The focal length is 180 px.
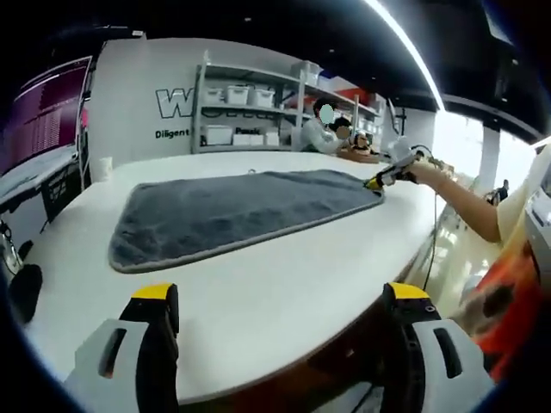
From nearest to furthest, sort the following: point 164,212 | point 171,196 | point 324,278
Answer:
1. point 324,278
2. point 164,212
3. point 171,196

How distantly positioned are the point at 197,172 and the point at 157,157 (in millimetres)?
2278

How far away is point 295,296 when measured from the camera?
154 mm

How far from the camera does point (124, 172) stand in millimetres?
572

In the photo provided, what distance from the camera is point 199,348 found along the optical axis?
9.3 centimetres

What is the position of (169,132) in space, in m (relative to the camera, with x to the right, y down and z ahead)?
(-1.603, -1.078, 2.155)

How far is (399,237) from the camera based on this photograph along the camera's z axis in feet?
0.852

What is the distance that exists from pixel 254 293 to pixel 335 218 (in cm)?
21.3

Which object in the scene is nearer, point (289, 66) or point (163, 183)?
point (163, 183)

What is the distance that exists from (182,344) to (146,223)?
203 mm

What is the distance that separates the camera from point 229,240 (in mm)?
221

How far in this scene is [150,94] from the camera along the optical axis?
1738 mm

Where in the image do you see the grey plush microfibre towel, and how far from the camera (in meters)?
(237, 215), 0.281 meters

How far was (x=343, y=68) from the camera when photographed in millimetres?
3106

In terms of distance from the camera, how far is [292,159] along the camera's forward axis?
1.016 m

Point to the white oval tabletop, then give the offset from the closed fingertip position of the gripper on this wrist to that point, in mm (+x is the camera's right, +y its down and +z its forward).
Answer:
(284,292), offset (8, 31, 33)

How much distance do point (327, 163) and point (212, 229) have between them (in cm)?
86.8

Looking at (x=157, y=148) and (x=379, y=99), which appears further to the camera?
(x=379, y=99)

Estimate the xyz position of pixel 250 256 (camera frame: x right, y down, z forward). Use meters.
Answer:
(-0.034, 0.059, 0.205)
